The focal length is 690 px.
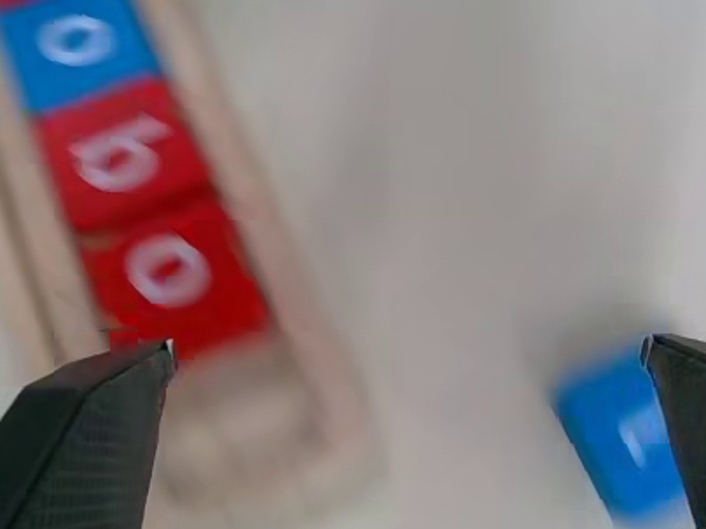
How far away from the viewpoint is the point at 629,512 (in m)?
0.128

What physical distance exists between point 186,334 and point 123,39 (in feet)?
0.229

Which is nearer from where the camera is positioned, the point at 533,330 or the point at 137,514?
the point at 137,514

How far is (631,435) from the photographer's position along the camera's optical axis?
13.0cm

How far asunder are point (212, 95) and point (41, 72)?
37mm

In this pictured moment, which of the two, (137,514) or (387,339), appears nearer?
(137,514)

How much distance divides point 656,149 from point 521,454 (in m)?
0.084

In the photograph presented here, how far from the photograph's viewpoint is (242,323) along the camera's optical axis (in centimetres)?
13.4

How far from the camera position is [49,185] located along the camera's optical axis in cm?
14.5

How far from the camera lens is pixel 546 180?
0.552ft

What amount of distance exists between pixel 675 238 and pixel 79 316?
5.27 inches

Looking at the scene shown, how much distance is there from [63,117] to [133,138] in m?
0.016

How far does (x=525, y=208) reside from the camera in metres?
0.166

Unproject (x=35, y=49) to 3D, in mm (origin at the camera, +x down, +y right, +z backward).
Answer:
(-47, -69, -156)

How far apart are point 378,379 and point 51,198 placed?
7.7cm

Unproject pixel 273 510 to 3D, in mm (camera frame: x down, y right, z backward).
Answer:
(50, -16, -138)

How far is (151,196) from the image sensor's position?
143 millimetres

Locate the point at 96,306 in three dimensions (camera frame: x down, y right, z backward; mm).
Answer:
(8, -50, -136)

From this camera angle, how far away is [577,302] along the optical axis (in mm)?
157

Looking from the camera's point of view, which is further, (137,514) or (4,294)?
(4,294)

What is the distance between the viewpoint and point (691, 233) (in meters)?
0.163
